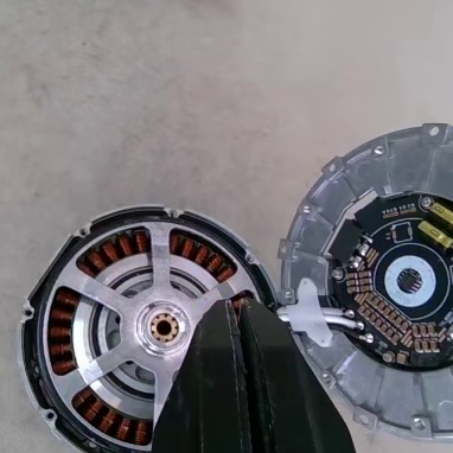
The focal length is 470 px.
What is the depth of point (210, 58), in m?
0.251
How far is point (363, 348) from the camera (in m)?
0.139
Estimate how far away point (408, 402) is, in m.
0.127
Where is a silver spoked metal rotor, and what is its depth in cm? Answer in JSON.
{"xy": [147, 324], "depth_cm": 15.1}
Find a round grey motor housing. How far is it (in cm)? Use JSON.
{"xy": [42, 367], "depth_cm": 15.0}
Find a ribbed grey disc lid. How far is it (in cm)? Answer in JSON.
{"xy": [427, 319], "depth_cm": 13.1}
